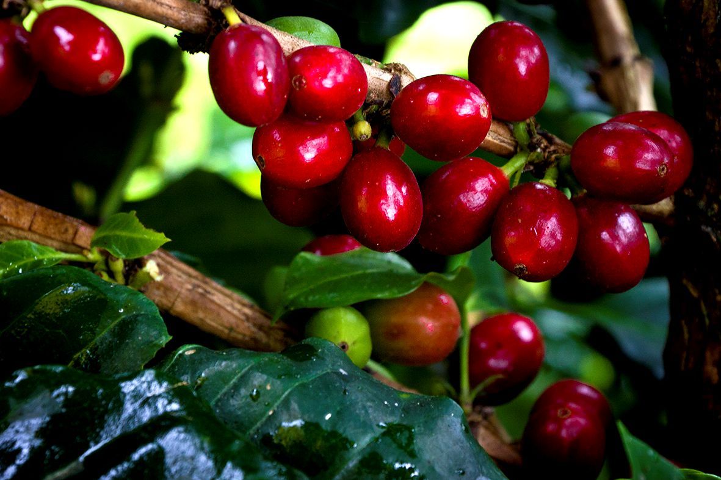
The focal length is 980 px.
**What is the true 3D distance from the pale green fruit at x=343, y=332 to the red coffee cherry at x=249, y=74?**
2.4 inches

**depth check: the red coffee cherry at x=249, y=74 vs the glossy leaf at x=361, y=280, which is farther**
the glossy leaf

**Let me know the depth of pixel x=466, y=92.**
5.6 inches

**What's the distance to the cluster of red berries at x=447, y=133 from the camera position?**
5.6 inches

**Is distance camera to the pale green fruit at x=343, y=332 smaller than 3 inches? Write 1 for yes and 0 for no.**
0

